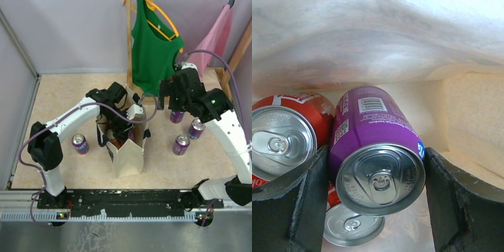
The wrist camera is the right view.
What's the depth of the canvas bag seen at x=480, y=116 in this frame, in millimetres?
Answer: 193 mm
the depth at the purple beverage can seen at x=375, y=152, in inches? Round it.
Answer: 4 in
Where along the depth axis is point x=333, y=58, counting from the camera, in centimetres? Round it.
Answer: 14 cm
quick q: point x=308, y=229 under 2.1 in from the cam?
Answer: No
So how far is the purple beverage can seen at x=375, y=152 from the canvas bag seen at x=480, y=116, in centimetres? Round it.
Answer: 13 cm
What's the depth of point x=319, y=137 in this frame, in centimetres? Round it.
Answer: 15 cm
